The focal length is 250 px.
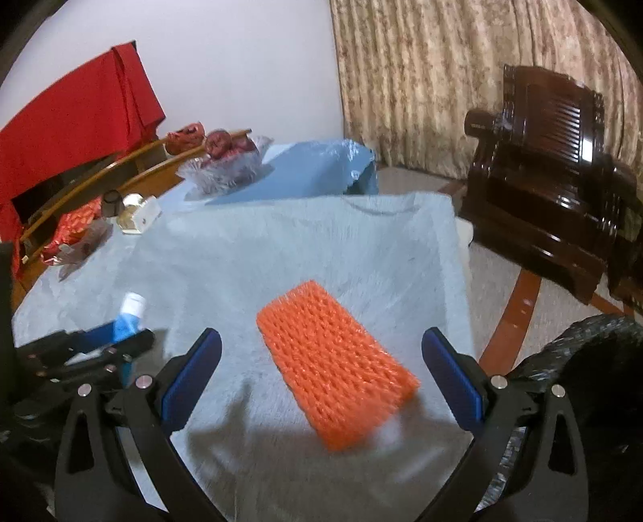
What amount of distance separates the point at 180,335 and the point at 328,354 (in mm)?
158

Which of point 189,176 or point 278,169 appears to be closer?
point 189,176

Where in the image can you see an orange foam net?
(334, 361)

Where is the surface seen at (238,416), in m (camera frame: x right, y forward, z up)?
(-0.061, 0.145, -0.111)

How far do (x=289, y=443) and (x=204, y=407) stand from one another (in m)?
0.07

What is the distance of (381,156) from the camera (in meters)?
2.06

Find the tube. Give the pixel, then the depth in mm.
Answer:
[129,317], 157 mm

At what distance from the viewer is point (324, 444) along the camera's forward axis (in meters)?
0.12

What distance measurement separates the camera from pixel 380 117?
182.9 cm

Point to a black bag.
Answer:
(583, 353)

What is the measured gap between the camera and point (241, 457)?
0.393ft

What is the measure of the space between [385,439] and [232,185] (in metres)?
0.57

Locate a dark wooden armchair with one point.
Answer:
(555, 161)

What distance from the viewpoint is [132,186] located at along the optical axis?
0.91 m

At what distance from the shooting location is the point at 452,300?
0.17m

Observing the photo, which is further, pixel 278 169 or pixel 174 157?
pixel 174 157

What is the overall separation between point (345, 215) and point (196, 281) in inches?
8.21

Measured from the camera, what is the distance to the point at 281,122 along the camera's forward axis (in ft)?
5.70

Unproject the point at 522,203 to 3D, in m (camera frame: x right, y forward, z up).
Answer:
(0.801, 0.726, 0.239)

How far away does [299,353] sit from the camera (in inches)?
6.50
